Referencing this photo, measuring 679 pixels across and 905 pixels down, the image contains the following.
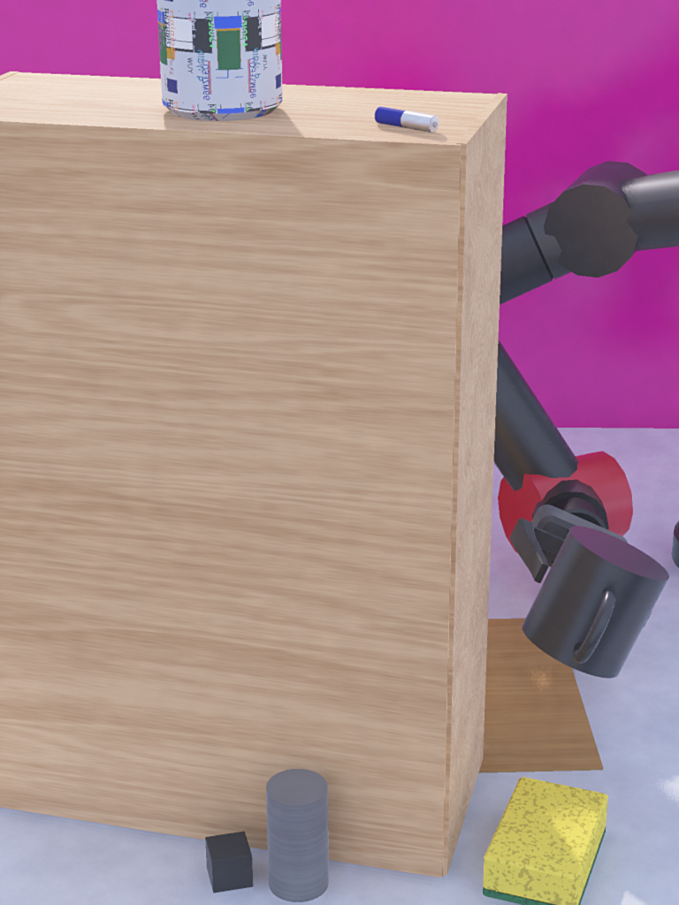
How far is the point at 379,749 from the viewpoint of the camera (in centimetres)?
114.4

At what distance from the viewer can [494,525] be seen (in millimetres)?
1709

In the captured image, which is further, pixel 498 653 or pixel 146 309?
pixel 498 653

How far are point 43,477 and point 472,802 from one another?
16.81 inches

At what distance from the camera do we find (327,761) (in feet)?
3.81

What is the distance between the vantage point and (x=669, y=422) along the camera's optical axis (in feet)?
6.38

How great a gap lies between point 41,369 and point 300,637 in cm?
25.7

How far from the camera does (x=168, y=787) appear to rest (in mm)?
1206

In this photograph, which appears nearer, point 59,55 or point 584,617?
point 584,617

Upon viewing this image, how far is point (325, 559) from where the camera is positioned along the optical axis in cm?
109.4

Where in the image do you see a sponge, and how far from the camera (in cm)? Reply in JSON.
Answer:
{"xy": [545, 844], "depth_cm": 115.9}

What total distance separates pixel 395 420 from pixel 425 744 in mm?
247

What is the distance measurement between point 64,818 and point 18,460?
11.98 inches

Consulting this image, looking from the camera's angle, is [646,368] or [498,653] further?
[646,368]

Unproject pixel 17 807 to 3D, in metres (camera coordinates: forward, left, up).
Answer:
(1.252, 0.251, -0.277)

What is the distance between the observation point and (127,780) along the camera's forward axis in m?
1.21

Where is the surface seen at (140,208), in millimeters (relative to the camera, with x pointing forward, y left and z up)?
(1025, 127, 156)

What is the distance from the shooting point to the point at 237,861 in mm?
1158

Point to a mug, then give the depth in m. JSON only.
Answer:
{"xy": [594, 602], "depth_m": 1.230}
